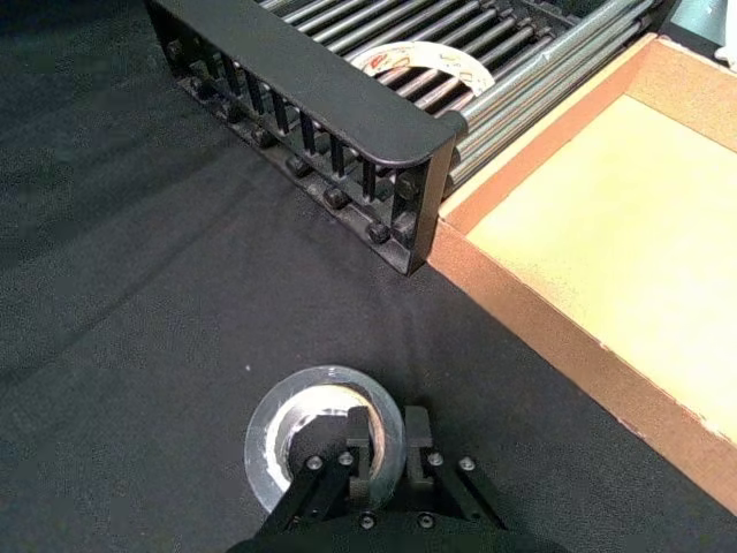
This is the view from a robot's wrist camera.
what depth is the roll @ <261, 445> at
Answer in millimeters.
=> It's 174 millimeters away.
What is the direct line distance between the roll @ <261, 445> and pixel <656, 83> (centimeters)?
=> 31.0 centimeters or so.
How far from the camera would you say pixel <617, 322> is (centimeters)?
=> Roughly 21.5 centimeters.
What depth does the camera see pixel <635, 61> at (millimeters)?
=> Depth: 269 millimeters.
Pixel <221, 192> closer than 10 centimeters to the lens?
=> no
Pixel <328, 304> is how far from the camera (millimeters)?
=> Roughly 221 millimeters.
